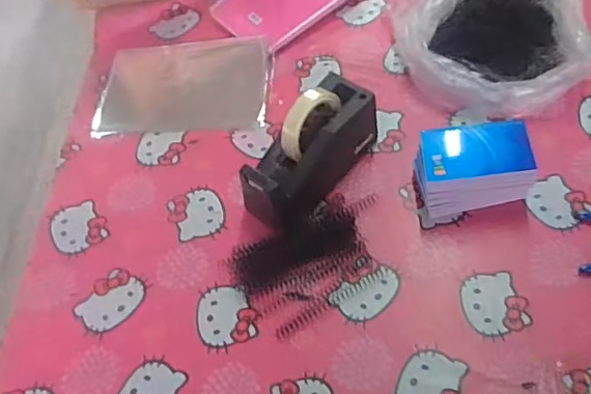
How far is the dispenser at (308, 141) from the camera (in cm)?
75.3
